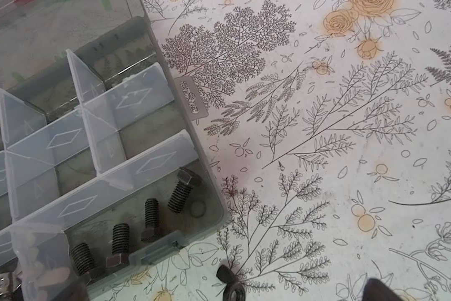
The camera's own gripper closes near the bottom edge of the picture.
What two moves in the plane normal to the approach direction would put the TCP in line with the black wing nut near (231, 299)? (Unit: meters) Count left and up as positive. [-0.005, -0.101]
Would the hand remain short of the black wing nut near (231, 299) following a 0.04m forward move along its axis? Answer yes or no. Yes.
